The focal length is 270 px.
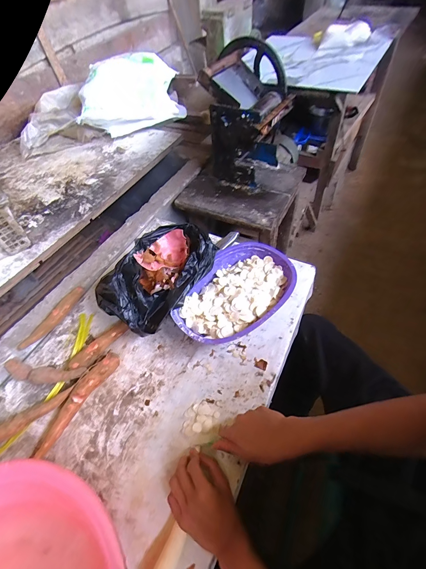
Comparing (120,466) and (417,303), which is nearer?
(120,466)

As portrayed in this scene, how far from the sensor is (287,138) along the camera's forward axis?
1.204 metres

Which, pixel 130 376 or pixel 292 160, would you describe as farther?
pixel 292 160

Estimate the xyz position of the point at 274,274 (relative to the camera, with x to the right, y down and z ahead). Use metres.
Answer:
(0.148, -0.023, 0.657)

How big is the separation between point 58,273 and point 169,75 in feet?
4.076

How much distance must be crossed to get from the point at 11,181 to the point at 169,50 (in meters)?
1.833

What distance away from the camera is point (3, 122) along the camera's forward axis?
1318 mm

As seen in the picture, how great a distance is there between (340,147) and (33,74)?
1567 millimetres

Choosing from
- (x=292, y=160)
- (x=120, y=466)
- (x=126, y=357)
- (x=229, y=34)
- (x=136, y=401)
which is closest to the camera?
(x=120, y=466)

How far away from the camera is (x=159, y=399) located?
0.555 m

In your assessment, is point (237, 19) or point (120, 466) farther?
point (237, 19)

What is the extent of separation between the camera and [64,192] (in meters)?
1.010

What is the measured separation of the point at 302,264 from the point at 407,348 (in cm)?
85.9

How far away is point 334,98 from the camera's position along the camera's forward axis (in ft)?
3.252

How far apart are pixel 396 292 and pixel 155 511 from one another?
133.9 centimetres

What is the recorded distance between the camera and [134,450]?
19.88 inches

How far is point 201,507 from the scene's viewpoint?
15.82 inches

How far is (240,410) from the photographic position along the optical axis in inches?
20.86

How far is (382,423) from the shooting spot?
347 millimetres

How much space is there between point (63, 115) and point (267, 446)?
156.8cm

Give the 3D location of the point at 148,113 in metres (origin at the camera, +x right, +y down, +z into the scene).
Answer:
(-0.288, -0.764, 1.214)

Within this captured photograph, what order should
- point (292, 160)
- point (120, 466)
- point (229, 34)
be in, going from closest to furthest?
1. point (120, 466)
2. point (292, 160)
3. point (229, 34)

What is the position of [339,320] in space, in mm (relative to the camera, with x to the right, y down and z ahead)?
(608, 171, 1296)
